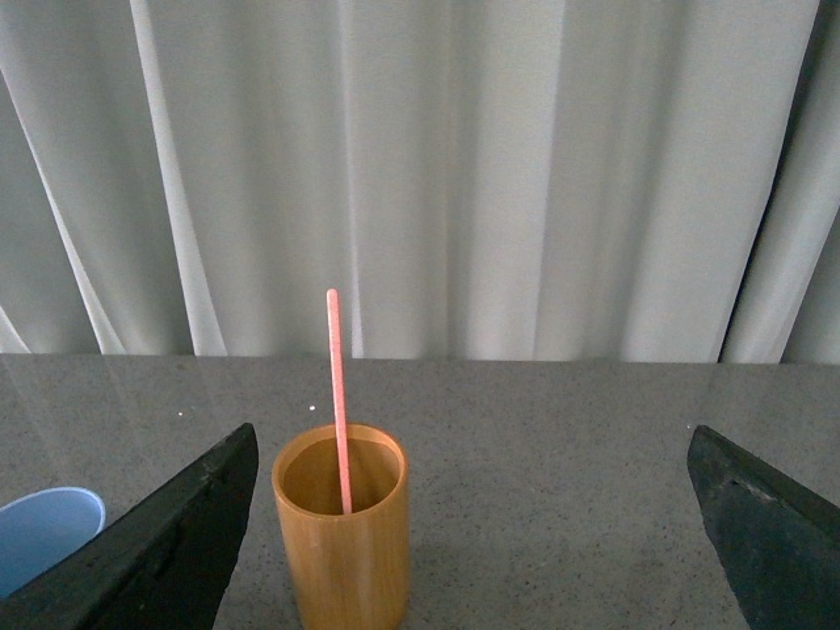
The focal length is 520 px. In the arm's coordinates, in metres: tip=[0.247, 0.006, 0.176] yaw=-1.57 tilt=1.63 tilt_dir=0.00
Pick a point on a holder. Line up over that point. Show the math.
Holder: at (339, 553)
Going straight down, the gripper lands: below the picture
Offset right in the picture ≈ -0.058 m
Offset up in the picture ≈ 0.122 m
Picture right, in the arm's axes = (cos(yaw), sin(yaw)) = (cos(-1.57), sin(-1.57)) = (0.001, -1.000)
Picture up, in the arm's axes = (-sin(yaw), cos(yaw)) = (1.000, 0.001)
Move = offset right * picture right + offset up * picture up = -0.058 * (0.001, -1.000) + 0.122 * (1.000, 0.001) = (0.122, 0.058) m
Goal = tip + move = (0.247, 0.006) + (0.122, 0.058) = (0.369, 0.064) m
Length of the move = sqrt(0.122^2 + 0.058^2) = 0.135 m
Lined up already (within 0.02 m)? 0.135 >= 0.02, so no
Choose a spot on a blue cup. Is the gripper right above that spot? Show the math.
Blue cup: at (40, 526)
Going straight down, the gripper lands: below the picture
Offset right in the picture ≈ -0.251 m
Offset up in the picture ≈ 0.152 m
Picture right, in the arm's axes = (cos(yaw), sin(yaw)) = (cos(-1.57), sin(-1.57)) = (0.001, -1.000)
Picture up, in the arm's axes = (-sin(yaw), cos(yaw)) = (1.000, 0.001)
Move = offset right * picture right + offset up * picture up = -0.251 * (0.001, -1.000) + 0.152 * (1.000, 0.001) = (0.152, 0.251) m
Goal = tip + move = (0.247, 0.006) + (0.152, 0.251) = (0.399, 0.257) m
Length of the move = sqrt(0.152^2 + 0.251^2) = 0.293 m
Lined up (within 0.02 m)? 0.293 >= 0.02, so no
